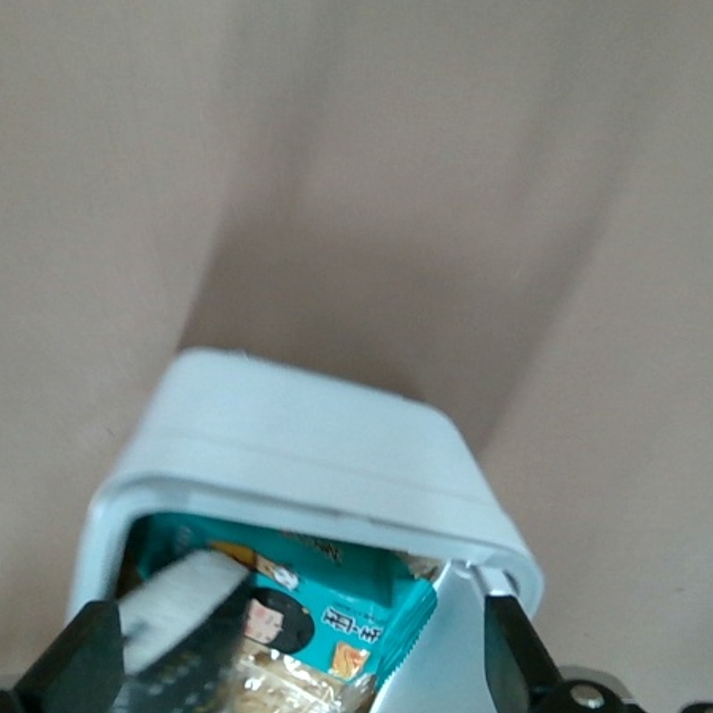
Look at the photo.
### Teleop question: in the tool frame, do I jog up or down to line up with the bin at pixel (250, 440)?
up

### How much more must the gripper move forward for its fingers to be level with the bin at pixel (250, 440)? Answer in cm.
approximately 5.7 cm

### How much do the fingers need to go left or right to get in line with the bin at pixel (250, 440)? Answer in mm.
left 22 mm

